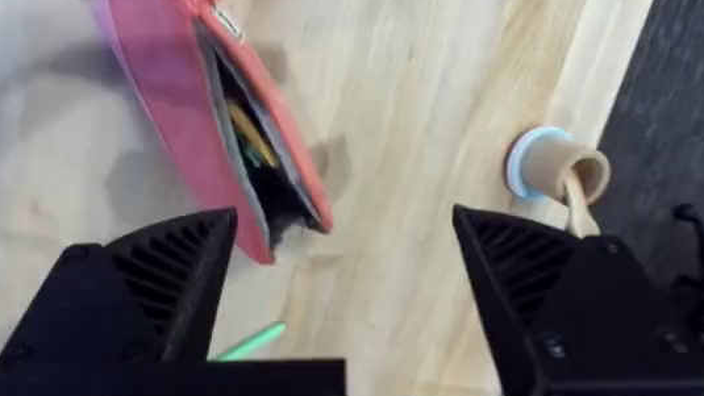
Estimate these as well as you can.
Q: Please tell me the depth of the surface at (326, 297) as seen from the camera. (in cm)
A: Approximately 47 cm
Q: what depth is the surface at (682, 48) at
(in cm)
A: Approximately 168 cm
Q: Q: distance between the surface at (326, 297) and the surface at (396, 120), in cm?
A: Approximately 18 cm
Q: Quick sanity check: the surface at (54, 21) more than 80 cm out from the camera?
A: No
